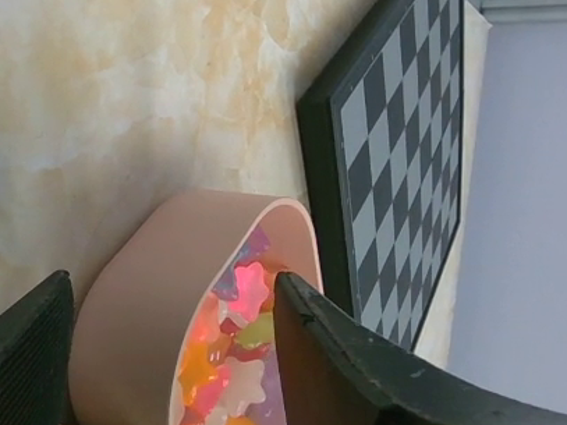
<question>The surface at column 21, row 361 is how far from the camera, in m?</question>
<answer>approximately 0.092 m</answer>
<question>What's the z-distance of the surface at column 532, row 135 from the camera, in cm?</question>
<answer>approximately 89.5 cm</answer>
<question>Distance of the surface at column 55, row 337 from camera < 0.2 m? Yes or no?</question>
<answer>yes</answer>
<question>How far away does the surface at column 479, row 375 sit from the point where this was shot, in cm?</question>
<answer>approximately 95.9 cm</answer>
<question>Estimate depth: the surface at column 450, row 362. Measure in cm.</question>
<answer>approximately 97.1 cm</answer>
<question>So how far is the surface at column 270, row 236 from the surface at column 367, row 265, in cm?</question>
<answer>approximately 17.9 cm</answer>
